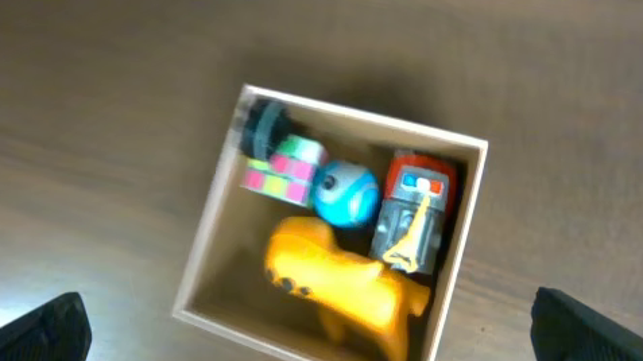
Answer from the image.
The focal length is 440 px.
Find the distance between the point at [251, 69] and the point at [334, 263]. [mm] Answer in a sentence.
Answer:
Taking depth into account, the point at [251, 69] and the point at [334, 263] are 230 millimeters apart.
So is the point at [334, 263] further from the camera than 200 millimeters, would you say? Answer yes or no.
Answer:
Yes
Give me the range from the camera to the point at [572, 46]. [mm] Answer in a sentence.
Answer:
By my estimate, the point at [572, 46] is 416 millimeters from the camera.
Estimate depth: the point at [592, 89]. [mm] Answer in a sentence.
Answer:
In camera coordinates, the point at [592, 89] has a depth of 408 millimeters.
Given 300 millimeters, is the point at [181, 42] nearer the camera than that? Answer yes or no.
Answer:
No
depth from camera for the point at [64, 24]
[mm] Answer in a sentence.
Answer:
From the viewpoint of this photo, the point at [64, 24] is 505 millimeters away.
